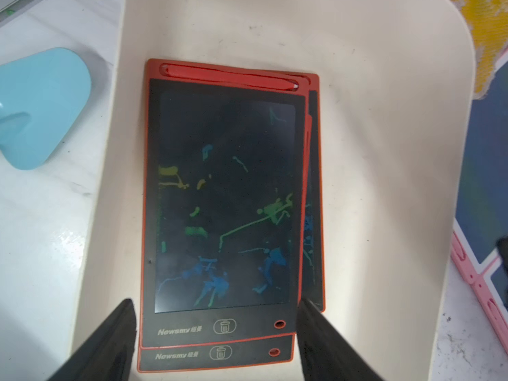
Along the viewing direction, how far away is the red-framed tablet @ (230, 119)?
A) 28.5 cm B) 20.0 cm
B

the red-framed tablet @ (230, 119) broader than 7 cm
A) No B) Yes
B

